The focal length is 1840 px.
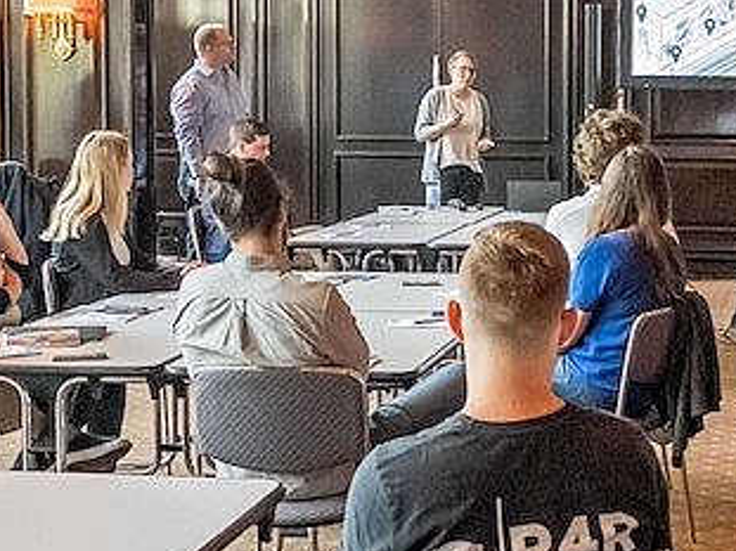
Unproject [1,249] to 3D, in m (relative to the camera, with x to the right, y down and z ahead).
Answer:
(-1.23, -0.09, 6.45)

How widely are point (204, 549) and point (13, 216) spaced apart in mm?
4679

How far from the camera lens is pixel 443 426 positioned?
2.86m

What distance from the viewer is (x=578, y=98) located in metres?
12.7

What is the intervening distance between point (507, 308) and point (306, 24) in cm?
1039

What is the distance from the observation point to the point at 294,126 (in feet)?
43.1

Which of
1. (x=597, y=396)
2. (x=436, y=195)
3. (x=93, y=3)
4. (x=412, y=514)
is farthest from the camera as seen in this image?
(x=436, y=195)

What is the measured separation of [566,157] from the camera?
12.7 m

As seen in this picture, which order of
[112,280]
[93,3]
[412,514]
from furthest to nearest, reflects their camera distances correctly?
1. [93,3]
2. [112,280]
3. [412,514]

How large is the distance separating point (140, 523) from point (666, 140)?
388 inches

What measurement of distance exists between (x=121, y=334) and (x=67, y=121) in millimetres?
4460

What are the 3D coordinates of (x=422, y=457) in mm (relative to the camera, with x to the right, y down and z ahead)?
(84, 273, 2788)

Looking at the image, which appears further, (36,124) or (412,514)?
(36,124)

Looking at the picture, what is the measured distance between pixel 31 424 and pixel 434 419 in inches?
52.0

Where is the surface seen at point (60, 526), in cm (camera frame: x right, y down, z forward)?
(-50, 41, 315)

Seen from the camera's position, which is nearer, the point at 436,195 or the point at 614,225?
the point at 614,225

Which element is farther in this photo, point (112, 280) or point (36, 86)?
point (36, 86)

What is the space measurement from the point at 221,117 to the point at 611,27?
2.93 metres

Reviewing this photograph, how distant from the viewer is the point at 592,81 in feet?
41.6

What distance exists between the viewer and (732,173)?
12.5 m

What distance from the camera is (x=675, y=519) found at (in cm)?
613

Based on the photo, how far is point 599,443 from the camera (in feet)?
9.28

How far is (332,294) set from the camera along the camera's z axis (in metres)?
4.66
